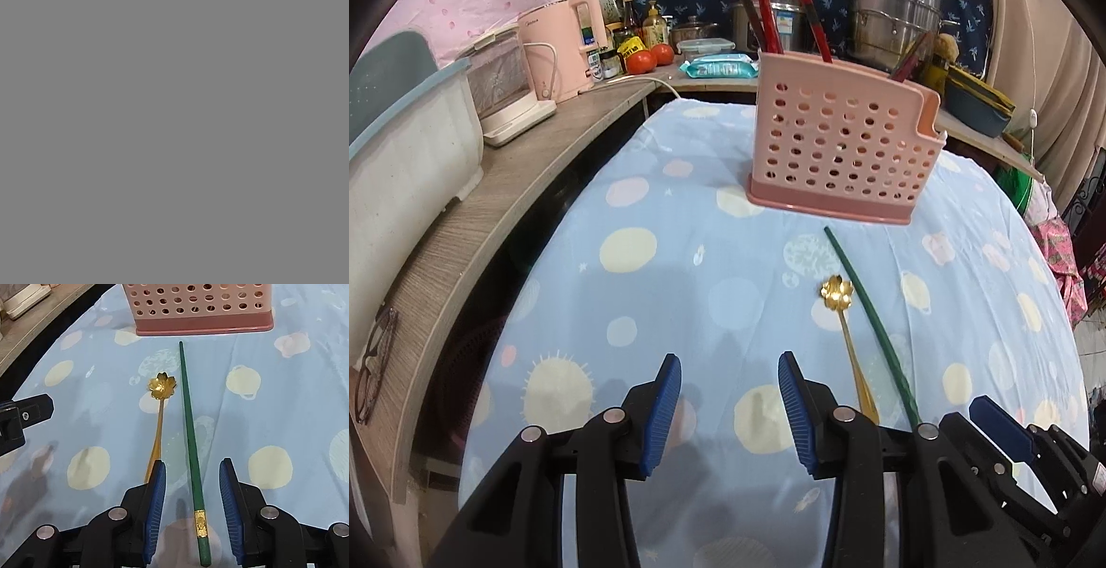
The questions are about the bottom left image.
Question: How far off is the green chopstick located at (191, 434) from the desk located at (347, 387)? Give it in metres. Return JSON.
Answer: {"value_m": 0.153}

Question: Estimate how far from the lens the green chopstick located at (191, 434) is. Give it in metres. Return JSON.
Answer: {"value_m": 0.203}

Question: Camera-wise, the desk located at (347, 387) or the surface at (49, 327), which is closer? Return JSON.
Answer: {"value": "desk located at (347, 387)"}

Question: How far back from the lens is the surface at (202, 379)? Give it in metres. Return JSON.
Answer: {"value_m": 0.237}

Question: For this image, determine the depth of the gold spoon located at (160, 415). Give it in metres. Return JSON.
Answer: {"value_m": 0.226}

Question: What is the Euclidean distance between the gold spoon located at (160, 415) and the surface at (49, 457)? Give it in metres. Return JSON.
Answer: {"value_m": 0.129}

